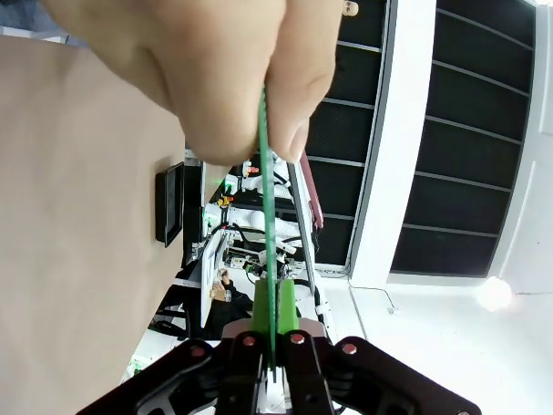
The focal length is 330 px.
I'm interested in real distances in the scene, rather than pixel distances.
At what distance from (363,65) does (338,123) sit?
945mm

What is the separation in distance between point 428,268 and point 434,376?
2.406 meters

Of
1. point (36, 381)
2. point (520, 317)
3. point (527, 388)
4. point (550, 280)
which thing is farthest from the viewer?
point (520, 317)

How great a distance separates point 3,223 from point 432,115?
520.2 centimetres

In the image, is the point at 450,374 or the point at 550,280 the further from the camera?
the point at 550,280

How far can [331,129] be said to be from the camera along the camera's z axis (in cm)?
466.8

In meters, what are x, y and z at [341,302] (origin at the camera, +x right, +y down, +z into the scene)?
(0.970, 1.419, 4.745)

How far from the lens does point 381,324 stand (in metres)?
4.267

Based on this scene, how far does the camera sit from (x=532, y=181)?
4.411 metres

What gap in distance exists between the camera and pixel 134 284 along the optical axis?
2.048 ft

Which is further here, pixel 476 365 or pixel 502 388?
pixel 476 365

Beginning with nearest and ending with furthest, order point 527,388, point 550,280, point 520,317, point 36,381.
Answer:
point 36,381 → point 527,388 → point 550,280 → point 520,317

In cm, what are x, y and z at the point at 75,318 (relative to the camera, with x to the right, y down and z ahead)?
(-28.6, 15.8, 39.0)

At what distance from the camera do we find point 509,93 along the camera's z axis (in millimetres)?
4299

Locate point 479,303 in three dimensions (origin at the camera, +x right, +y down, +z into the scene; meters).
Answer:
(3.527, 1.655, 4.805)

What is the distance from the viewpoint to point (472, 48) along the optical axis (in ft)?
13.403

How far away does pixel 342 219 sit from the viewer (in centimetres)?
515.5

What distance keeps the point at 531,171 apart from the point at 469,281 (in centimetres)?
234.0

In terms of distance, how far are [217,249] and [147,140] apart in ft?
6.116

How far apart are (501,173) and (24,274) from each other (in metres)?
6.168

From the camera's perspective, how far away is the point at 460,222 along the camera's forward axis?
5083mm

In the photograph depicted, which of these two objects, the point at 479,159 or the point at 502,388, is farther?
the point at 479,159

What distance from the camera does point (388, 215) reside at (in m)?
4.763
